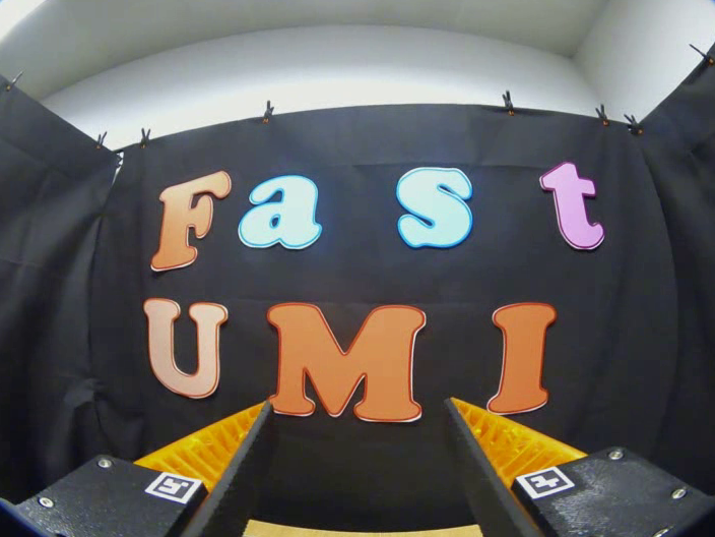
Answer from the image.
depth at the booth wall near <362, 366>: 0.68 m
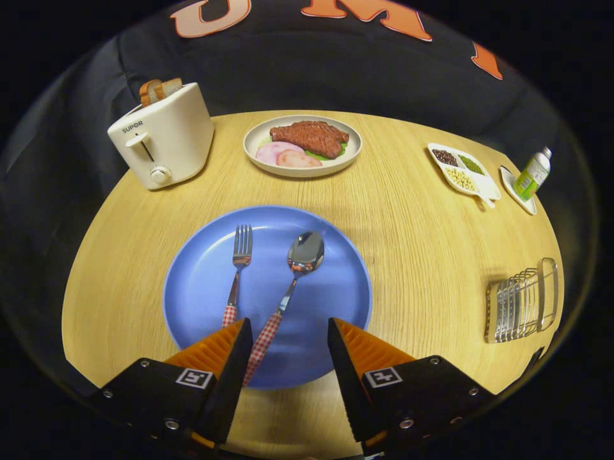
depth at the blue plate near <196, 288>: 0.19 m
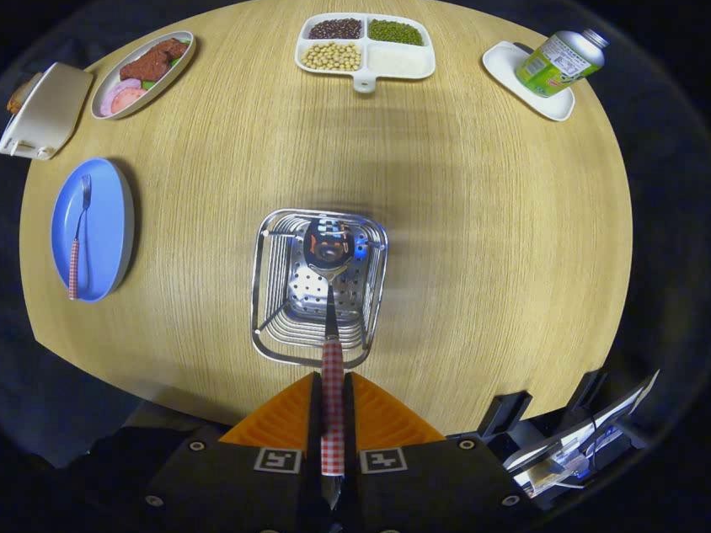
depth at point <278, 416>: 0.09 m
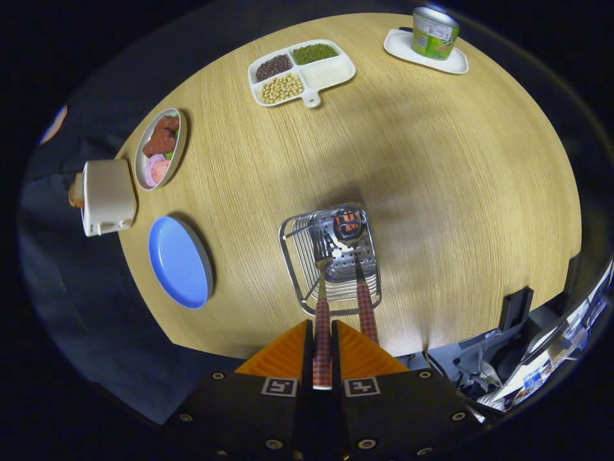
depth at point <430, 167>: 0.22 m
